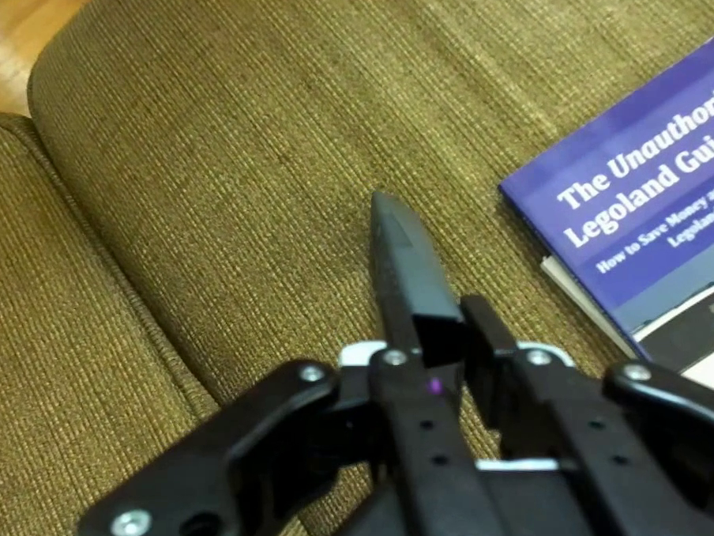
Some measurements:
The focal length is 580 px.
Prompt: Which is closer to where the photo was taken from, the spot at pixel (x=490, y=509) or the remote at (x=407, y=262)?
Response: The spot at pixel (x=490, y=509).

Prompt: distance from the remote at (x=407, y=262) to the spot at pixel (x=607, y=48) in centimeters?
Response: ~23.9 cm.

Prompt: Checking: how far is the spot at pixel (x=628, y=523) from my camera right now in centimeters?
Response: ~7.5 cm.

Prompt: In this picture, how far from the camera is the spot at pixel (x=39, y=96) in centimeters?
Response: ~41.8 cm.

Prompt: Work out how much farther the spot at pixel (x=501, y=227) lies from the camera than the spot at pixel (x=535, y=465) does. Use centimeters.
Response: ~22.5 cm.

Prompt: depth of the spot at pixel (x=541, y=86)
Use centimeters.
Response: ~34.0 cm.

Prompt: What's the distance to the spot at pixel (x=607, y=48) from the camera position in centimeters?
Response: ~34.3 cm.

